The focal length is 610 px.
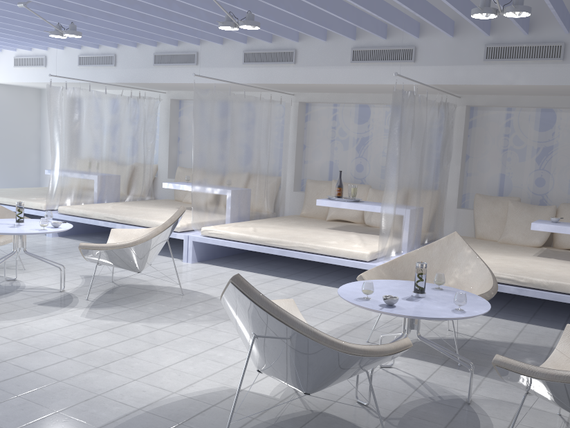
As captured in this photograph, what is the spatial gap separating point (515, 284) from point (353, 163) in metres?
3.44

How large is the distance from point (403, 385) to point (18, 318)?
2684 mm

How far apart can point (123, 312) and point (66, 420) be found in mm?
1795

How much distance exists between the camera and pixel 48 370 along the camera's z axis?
3423 millimetres

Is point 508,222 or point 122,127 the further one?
point 122,127

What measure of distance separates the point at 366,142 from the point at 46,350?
508 centimetres

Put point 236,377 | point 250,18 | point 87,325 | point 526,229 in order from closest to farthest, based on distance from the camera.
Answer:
point 236,377 < point 87,325 < point 250,18 < point 526,229

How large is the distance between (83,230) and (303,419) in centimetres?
584

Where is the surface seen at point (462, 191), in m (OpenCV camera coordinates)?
(2.10, -0.27, 7.20)

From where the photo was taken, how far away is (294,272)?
252 inches

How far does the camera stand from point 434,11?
5.43 m

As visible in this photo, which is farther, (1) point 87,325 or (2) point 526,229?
(2) point 526,229

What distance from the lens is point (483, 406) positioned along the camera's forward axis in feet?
10.6

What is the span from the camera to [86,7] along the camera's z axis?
6.08m

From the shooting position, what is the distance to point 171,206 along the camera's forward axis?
27.0ft

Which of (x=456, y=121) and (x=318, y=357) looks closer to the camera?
(x=318, y=357)

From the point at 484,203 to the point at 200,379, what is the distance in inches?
177

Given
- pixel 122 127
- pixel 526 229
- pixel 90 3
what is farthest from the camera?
pixel 122 127

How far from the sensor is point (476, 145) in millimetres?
7100

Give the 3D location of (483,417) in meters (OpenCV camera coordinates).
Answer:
(1.01, 1.04, 3.09)

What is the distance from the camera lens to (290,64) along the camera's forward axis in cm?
694

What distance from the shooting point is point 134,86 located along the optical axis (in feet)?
29.0

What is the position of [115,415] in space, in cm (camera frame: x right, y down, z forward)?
(-80, 95, 291)
